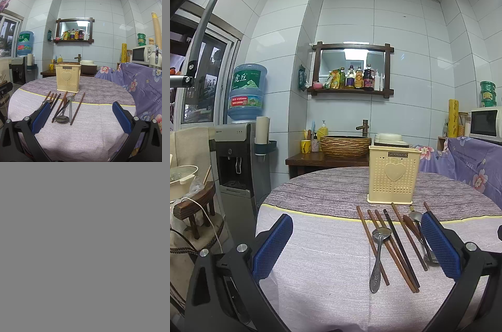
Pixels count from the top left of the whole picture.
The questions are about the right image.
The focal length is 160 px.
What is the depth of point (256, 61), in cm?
87.9
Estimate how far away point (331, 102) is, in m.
1.37
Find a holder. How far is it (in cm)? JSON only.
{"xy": [392, 178], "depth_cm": 42.4}
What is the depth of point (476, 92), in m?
0.98
